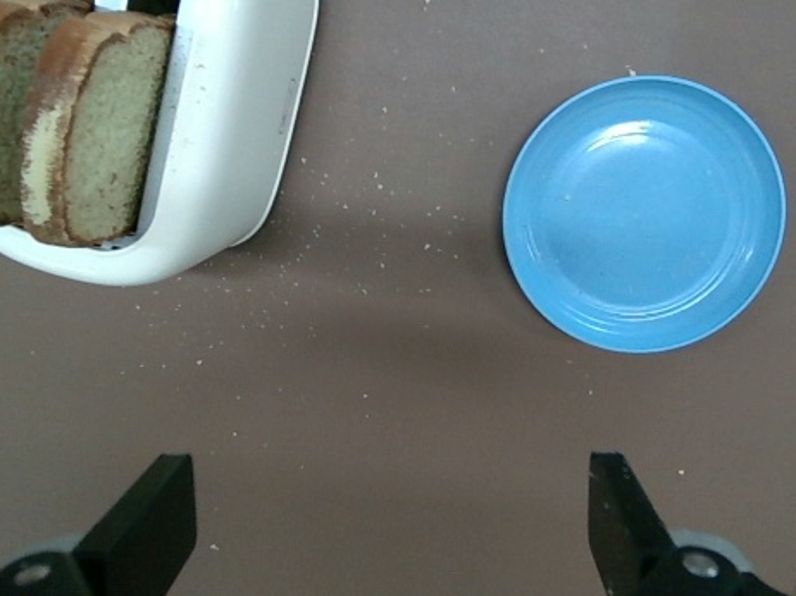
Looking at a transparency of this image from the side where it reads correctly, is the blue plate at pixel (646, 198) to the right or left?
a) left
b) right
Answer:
b)
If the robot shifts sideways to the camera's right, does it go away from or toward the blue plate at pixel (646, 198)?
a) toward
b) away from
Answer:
a)
